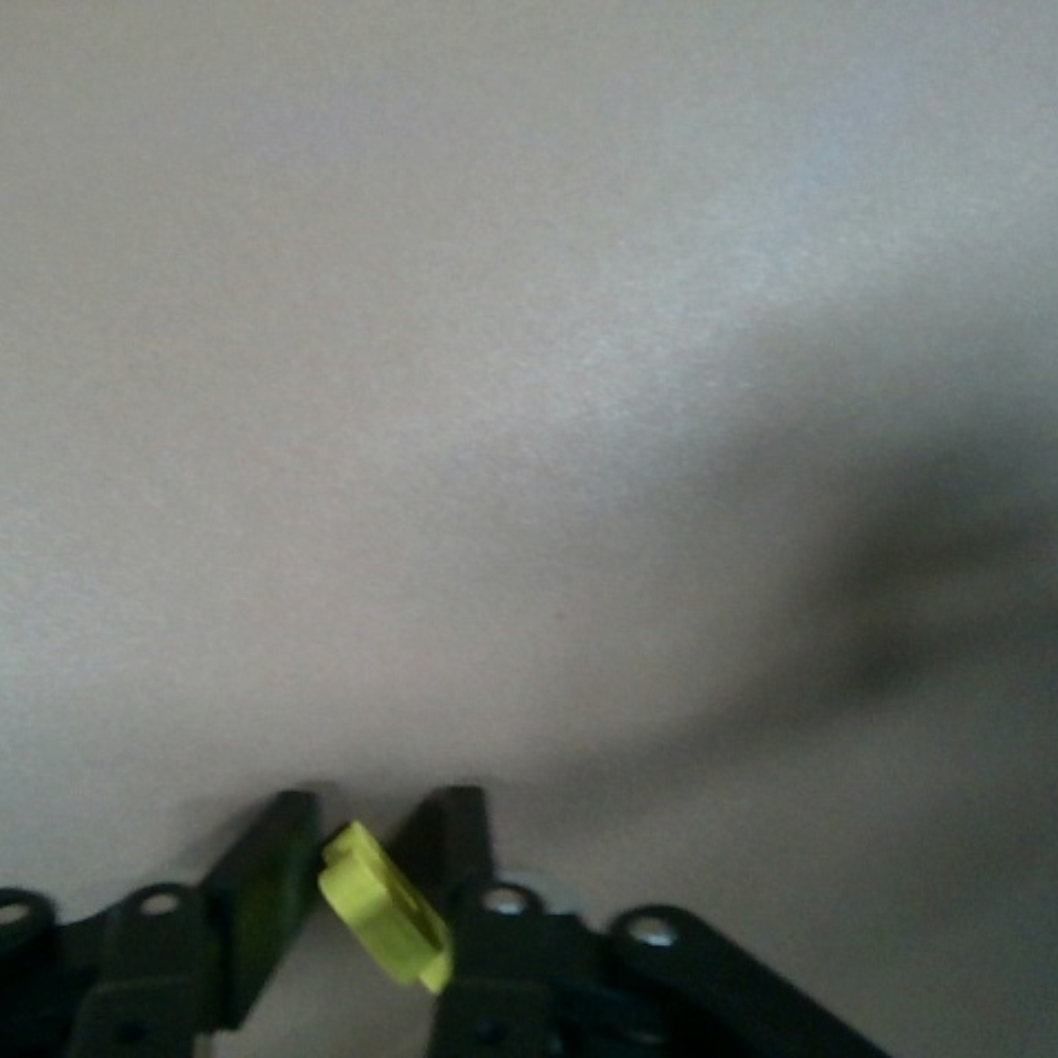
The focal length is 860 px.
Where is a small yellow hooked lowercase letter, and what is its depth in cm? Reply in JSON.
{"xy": [375, 902], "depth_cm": 13.8}
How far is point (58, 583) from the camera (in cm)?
15.4
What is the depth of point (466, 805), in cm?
15.0
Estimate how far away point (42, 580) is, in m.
0.15
